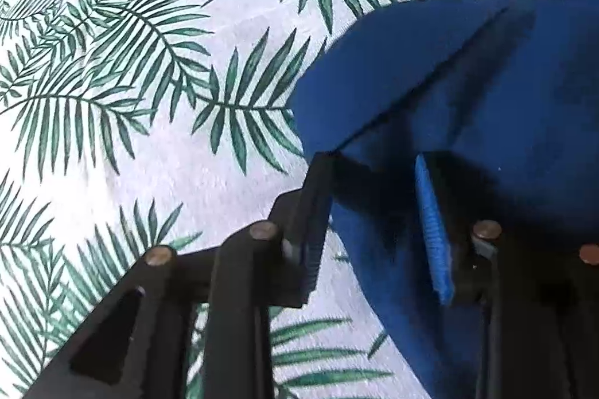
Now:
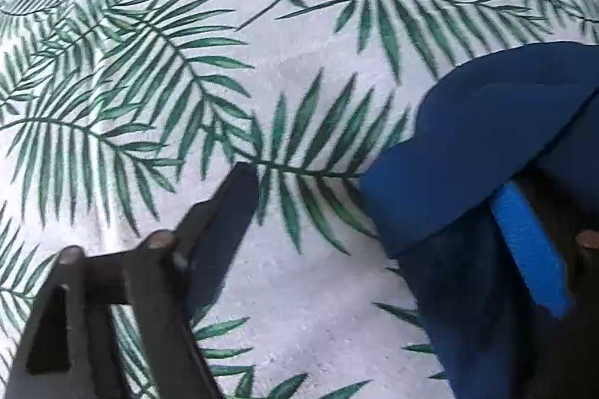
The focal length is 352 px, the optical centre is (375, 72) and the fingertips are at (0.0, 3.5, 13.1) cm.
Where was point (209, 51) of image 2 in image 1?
[179, 25]
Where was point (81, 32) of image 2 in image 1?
[74, 25]
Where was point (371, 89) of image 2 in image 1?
[308, 39]
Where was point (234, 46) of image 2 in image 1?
[199, 19]
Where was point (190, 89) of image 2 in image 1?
[163, 54]
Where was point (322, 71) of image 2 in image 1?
[268, 29]
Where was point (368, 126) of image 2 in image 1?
[304, 68]
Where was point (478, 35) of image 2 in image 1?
out of view
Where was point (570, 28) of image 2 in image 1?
out of view
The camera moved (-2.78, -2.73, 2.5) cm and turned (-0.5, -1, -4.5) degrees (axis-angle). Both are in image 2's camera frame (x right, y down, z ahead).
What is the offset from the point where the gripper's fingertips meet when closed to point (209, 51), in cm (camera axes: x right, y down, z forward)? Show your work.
Same point in image 1: (179, 25)
Lens distortion: too large to triangulate
Depth by eye ≈ 15.7 cm
Right of the camera ≈ -8.0 cm
Down from the camera ≈ -1.0 cm
From the fingertips = (right, down, depth) − fingertips = (-8.0, -1.0, 15.7) − (0.0, 3.5, 13.1) = (-8.0, -4.5, 2.6) cm
Would closing now pinch that exact spot? no
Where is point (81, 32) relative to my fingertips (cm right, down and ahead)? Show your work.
Same point in image 1: (74, 25)
Lens distortion: too large to triangulate
Depth by eye ≈ 15.7 cm
Right of the camera ≈ -17.9 cm
Down from the camera ≈ -2.4 cm
From the fingertips = (right, down, depth) − fingertips = (-17.9, -2.4, 15.7) − (0.0, 3.5, 13.1) = (-17.9, -5.9, 2.6) cm
Would closing now pinch that exact spot? no
